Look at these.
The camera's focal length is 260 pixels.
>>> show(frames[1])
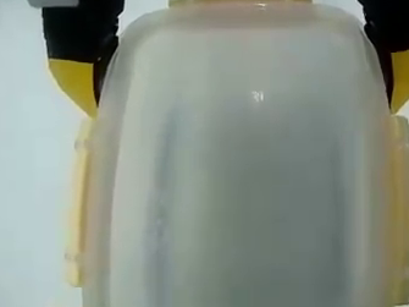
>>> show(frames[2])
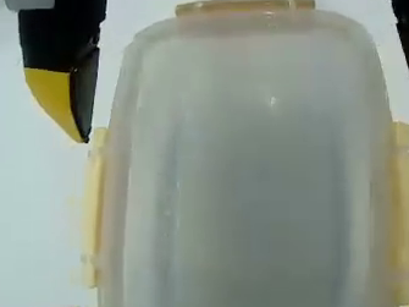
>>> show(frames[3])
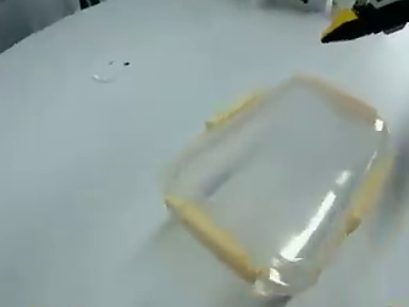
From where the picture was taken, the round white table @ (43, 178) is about 244 millimetres away.
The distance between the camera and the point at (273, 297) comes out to 159 millimetres.
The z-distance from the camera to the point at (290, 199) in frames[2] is 142 millimetres.
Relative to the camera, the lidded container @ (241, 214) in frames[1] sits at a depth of 67 millimetres.
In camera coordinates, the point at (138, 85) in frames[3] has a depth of 346 millimetres.
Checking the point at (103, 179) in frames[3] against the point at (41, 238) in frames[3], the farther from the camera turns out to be the point at (103, 179) in frames[3].
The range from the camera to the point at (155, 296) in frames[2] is 150 millimetres.
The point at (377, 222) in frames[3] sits 194 millimetres from the camera.
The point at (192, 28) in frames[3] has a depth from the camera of 496 millimetres.
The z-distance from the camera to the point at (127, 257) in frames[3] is 185 millimetres.
